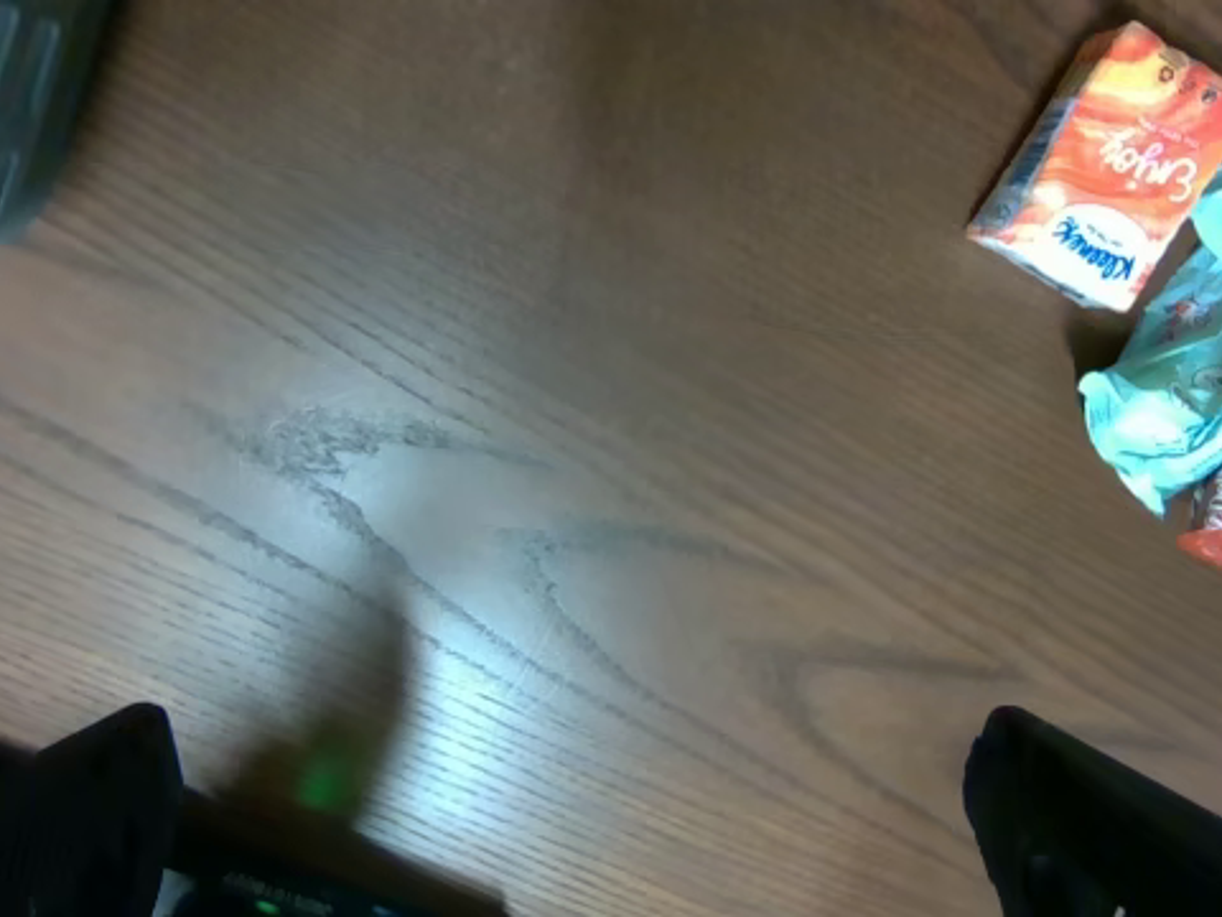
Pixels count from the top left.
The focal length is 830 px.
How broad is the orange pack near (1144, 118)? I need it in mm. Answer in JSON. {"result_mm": 54}
